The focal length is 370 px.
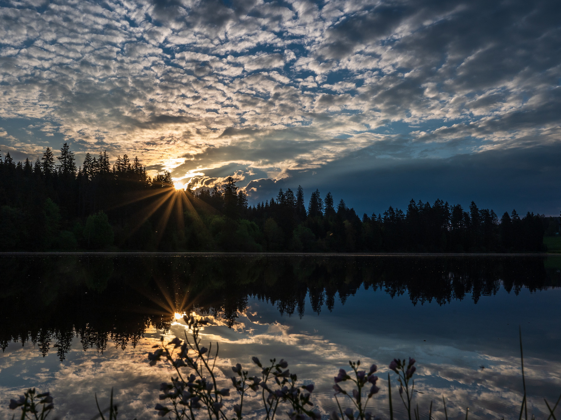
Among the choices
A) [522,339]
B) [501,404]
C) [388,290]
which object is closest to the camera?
[501,404]

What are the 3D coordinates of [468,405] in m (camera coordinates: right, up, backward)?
(3.08, -3.22, -5.98)

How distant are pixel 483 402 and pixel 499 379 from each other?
4.81 ft

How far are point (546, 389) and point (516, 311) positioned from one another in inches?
382

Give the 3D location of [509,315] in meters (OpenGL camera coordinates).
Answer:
(8.92, -4.14, -14.16)

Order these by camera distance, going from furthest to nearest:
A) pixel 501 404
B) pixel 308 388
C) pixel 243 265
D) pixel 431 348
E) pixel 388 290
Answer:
pixel 243 265 → pixel 388 290 → pixel 431 348 → pixel 501 404 → pixel 308 388

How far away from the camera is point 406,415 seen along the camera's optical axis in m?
5.65

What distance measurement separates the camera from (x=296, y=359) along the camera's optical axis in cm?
825

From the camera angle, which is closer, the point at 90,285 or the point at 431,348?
the point at 431,348

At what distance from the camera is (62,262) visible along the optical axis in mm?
43300

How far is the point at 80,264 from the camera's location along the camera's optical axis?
39615mm

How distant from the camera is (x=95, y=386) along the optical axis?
6703 mm

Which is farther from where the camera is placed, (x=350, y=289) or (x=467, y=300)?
(x=350, y=289)

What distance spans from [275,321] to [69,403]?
7.42 m

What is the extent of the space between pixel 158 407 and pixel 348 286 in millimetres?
22363

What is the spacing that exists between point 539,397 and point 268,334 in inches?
260

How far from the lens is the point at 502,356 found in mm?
8835

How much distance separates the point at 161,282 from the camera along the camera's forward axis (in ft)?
76.9

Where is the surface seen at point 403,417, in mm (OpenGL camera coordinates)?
(1860, -3156, -5567)

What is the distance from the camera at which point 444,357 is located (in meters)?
8.61

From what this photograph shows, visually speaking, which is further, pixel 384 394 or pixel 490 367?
pixel 490 367

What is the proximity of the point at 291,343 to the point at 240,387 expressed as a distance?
736cm

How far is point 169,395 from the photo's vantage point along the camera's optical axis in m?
2.63
